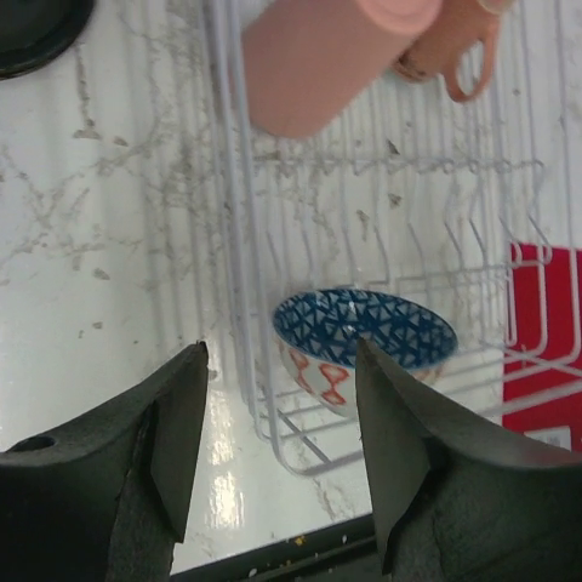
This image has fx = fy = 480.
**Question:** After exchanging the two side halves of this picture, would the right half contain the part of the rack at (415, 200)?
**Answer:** no

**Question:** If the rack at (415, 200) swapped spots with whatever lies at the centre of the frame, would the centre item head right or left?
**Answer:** right

